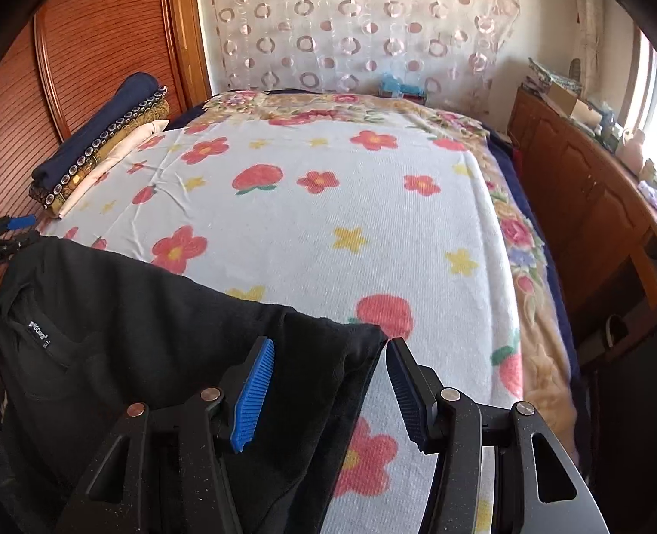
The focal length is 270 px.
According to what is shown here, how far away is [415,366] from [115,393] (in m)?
0.151

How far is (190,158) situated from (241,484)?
0.340 meters

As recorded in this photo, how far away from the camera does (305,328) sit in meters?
0.123

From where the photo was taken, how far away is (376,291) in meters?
0.159

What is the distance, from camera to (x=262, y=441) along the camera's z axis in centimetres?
9.9

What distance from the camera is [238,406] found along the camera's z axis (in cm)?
7.1

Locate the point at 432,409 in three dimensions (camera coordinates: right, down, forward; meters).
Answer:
(0.032, 0.044, 0.069)

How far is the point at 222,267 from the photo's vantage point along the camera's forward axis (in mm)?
177

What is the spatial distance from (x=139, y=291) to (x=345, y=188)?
0.180 metres

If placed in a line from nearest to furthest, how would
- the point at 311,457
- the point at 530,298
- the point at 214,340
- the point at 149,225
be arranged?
the point at 311,457, the point at 214,340, the point at 149,225, the point at 530,298

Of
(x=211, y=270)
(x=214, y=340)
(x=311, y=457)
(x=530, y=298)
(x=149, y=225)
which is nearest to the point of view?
(x=311, y=457)

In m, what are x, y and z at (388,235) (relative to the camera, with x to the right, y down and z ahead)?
(0.044, -0.023, 0.189)

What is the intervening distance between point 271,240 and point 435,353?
133mm

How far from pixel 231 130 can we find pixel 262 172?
152mm

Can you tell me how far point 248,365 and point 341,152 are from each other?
242 millimetres

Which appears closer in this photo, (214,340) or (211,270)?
(214,340)

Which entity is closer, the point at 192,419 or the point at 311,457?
the point at 192,419

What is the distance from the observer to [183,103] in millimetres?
1054

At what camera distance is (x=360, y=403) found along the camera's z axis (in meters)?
0.114

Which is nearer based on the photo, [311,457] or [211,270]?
[311,457]

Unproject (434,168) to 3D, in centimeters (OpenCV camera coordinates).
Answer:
(10.9, -10.3, 24.9)

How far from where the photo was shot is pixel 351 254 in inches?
7.04

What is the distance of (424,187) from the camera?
0.742 ft
